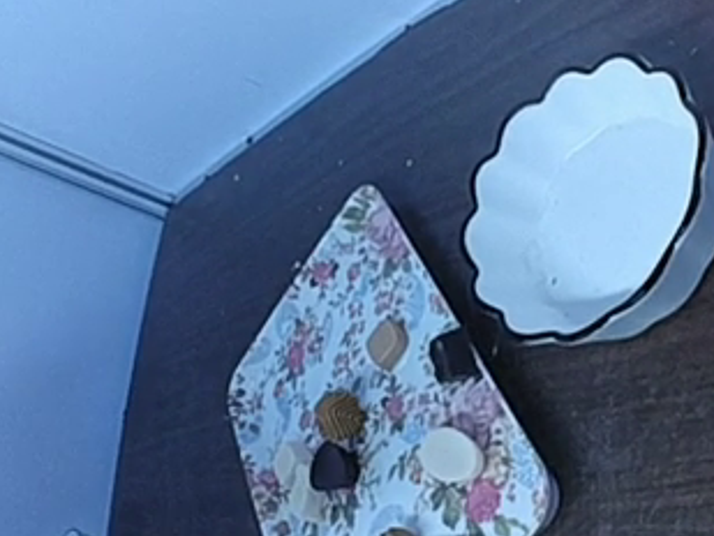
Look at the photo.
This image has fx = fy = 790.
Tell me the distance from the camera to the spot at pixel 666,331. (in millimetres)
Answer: 324 mm
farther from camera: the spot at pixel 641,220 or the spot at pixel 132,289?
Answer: the spot at pixel 132,289
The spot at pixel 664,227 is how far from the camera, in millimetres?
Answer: 333 mm
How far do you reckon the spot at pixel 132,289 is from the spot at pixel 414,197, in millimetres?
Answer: 534 mm
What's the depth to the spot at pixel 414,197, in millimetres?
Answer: 522 mm
